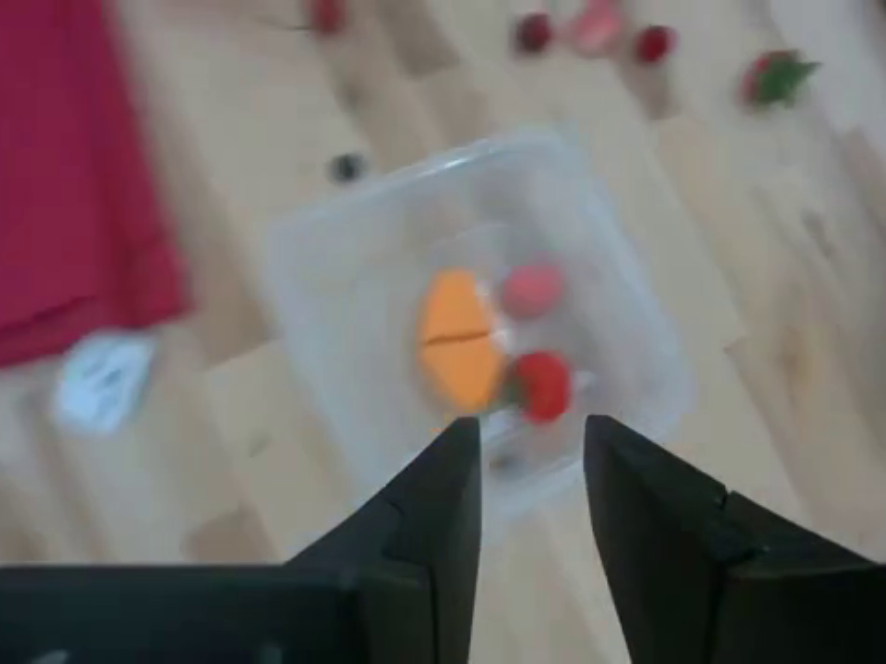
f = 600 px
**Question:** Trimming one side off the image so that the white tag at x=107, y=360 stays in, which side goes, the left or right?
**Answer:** right

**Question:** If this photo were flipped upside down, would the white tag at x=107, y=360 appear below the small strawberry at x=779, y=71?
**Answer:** no

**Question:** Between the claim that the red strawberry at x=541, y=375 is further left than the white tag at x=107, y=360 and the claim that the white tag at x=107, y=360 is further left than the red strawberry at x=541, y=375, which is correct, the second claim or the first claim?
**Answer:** the second claim

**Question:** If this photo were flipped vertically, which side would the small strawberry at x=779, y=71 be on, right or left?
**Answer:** right

